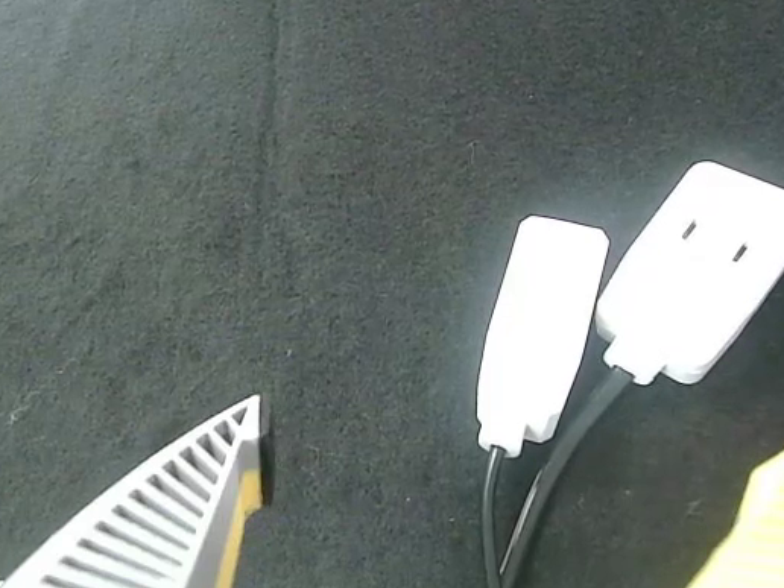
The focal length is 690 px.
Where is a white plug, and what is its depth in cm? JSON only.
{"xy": [710, 254], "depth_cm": 16.7}
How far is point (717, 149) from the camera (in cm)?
20.4
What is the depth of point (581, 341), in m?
0.164
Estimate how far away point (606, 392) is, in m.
0.172
